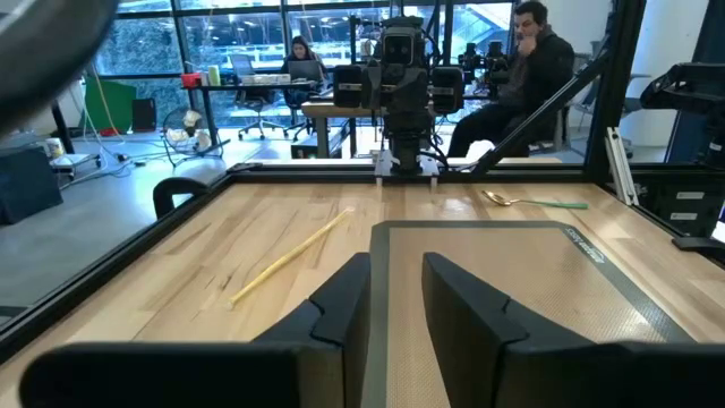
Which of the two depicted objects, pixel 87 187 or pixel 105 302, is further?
pixel 87 187

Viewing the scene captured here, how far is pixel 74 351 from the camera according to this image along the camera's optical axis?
35 mm

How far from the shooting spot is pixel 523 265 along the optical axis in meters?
0.454

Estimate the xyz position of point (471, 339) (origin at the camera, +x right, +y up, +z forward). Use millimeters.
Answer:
(20, -25, 70)

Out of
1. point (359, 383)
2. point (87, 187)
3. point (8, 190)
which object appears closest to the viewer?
point (359, 383)

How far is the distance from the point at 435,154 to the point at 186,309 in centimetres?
55.6

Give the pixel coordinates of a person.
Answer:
(532, 57)

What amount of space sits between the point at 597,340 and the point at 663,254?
0.227 meters

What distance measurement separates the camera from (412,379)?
0.982 ft

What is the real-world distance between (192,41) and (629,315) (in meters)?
4.753

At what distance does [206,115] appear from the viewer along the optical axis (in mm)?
3796

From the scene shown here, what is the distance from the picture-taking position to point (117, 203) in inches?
126.47

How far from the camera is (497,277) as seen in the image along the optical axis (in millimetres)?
432

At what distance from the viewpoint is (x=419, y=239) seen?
1.734ft

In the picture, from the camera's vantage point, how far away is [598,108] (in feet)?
2.219

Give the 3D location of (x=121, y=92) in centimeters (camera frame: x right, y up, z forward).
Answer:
(-284.7, 135.2, 424.4)

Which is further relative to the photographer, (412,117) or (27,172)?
(27,172)

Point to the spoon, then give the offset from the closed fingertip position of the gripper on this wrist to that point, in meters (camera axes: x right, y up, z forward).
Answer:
(532, 203), offset (0.283, 0.027, 0.529)

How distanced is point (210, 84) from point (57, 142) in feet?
5.851
